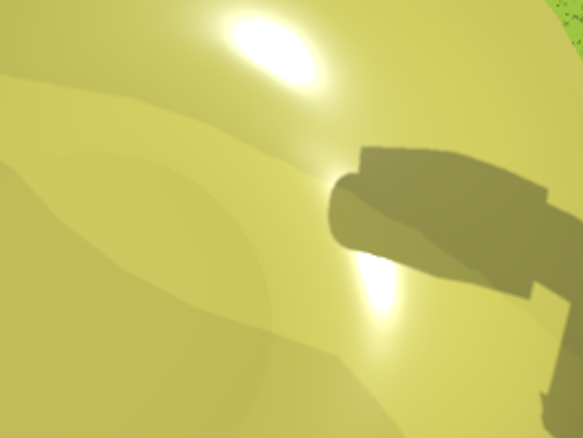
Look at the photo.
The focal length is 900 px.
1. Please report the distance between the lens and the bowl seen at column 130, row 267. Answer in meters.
0.177 m, roughly.
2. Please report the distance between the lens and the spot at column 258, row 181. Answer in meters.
0.180 m, roughly.
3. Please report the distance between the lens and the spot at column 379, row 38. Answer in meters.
0.161 m, roughly.
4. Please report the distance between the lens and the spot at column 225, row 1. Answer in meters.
0.166 m, roughly.
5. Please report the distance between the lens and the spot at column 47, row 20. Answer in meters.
0.167 m, roughly.
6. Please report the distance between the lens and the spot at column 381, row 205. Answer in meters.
0.175 m, roughly.
